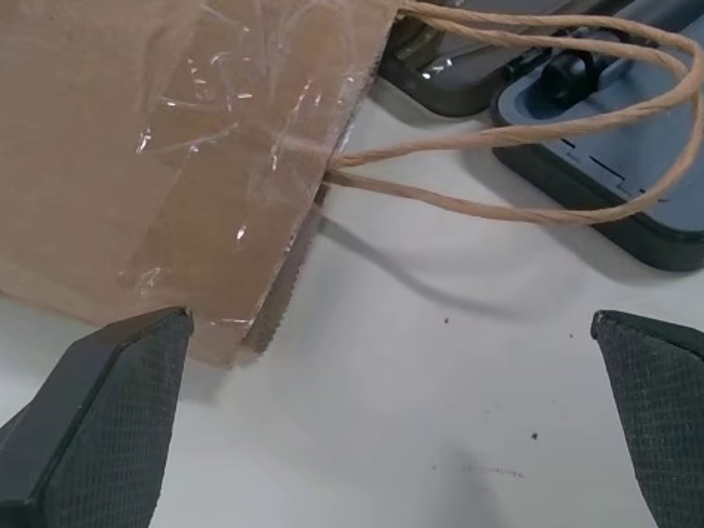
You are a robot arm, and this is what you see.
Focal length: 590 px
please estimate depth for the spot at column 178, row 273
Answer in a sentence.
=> It's about 15.7 cm away.
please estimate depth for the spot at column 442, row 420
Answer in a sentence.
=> It's about 14.3 cm away.
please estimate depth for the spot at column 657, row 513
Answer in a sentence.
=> It's about 8.3 cm away.
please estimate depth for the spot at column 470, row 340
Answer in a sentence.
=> It's about 15.3 cm away.
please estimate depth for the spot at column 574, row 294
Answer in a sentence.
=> It's about 15.5 cm away.
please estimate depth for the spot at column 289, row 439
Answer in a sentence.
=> It's about 14.7 cm away.
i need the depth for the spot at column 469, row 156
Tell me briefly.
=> Close to 19.0 cm.
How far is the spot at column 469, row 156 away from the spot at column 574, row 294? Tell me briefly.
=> Best guess: 5.9 cm.
